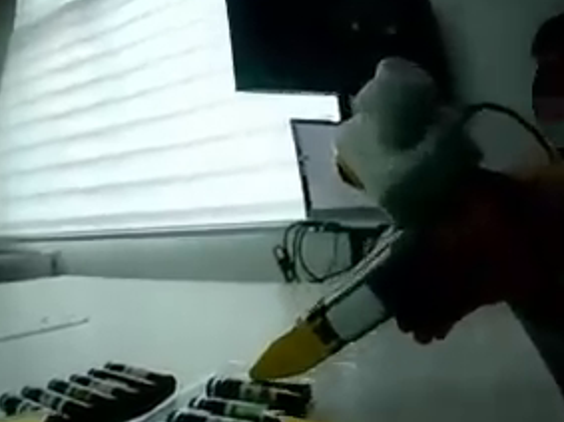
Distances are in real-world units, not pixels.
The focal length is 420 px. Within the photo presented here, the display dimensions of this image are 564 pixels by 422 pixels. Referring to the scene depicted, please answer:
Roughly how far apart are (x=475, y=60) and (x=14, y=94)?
2.003 metres

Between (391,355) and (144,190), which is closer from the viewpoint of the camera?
(391,355)

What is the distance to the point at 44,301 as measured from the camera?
0.742 m

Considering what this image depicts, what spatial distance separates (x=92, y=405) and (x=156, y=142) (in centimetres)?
129.3

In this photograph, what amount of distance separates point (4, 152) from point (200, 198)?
4.047ft

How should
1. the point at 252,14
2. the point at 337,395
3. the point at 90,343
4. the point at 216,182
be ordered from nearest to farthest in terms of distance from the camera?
the point at 337,395 → the point at 90,343 → the point at 252,14 → the point at 216,182

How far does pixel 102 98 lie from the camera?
4.991 ft

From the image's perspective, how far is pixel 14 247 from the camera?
5.786 ft

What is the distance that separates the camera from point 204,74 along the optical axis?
4.409 ft

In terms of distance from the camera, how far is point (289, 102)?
1244mm

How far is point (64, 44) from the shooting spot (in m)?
1.611

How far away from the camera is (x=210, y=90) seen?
133.9 centimetres

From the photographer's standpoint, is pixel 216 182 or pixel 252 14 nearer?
pixel 252 14

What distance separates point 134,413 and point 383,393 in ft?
0.628

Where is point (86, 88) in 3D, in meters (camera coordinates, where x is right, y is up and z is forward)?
(-0.774, 0.529, 1.556)

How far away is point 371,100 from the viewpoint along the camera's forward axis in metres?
0.226

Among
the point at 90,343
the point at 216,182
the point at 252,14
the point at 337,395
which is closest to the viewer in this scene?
the point at 337,395

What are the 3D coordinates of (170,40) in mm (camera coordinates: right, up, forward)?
(-364, 620, 1392)

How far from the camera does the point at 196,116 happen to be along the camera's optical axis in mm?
1362

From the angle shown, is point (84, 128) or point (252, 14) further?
point (84, 128)

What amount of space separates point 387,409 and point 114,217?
1434mm

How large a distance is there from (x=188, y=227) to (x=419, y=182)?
123.0 centimetres

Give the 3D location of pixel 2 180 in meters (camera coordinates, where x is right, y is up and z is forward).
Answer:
(-1.402, 0.190, 1.805)
